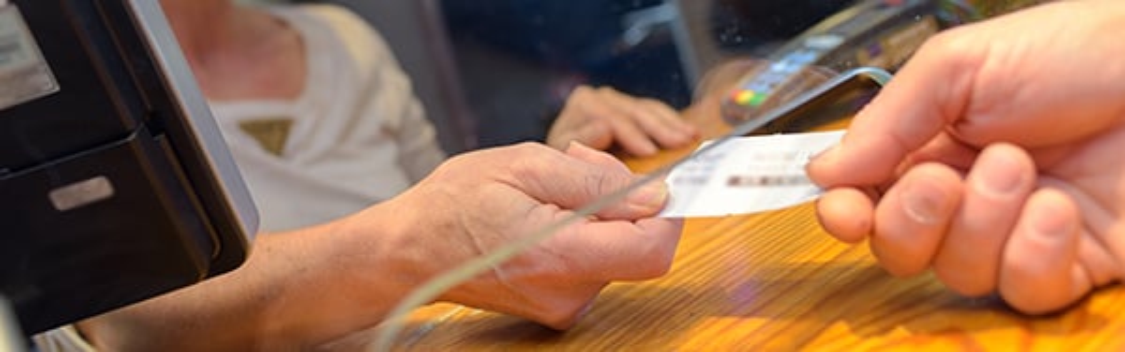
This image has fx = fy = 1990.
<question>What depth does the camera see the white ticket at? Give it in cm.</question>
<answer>68 centimetres</answer>
